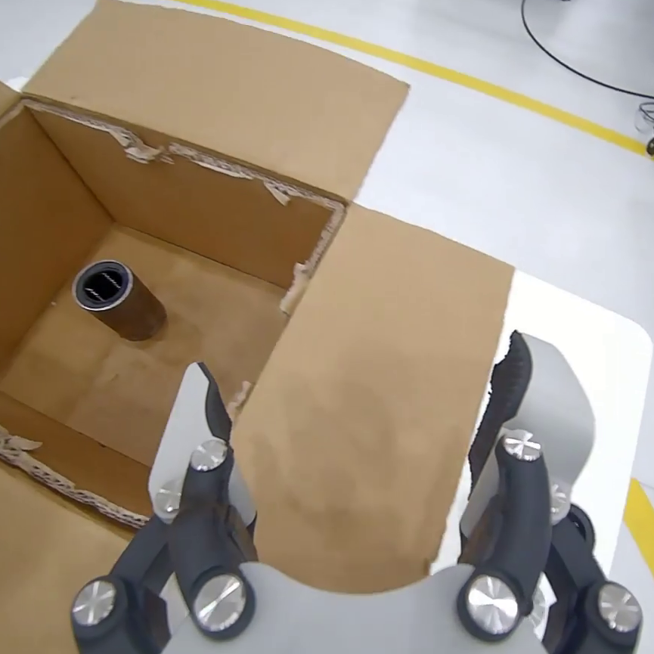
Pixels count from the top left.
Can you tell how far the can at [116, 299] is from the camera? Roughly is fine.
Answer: roughly 30cm
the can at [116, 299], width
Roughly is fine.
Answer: roughly 5cm
